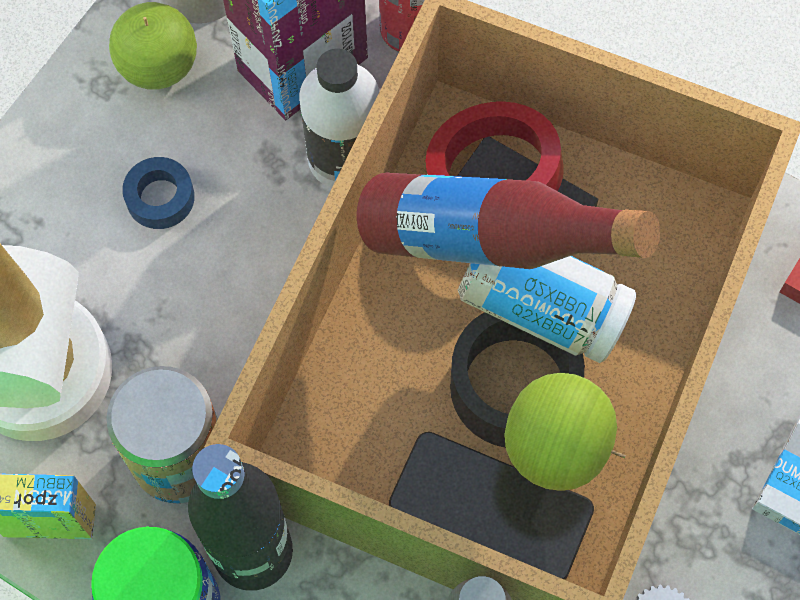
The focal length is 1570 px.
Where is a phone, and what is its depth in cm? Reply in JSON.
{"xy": [492, 504], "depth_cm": 117.2}
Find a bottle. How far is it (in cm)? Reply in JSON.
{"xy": [239, 519], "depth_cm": 100.8}
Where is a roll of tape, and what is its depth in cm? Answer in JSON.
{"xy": [153, 174], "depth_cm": 127.3}
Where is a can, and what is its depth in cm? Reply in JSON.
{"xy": [161, 429], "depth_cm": 109.2}
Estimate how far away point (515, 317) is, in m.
1.134
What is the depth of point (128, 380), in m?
1.106
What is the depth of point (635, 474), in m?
1.188
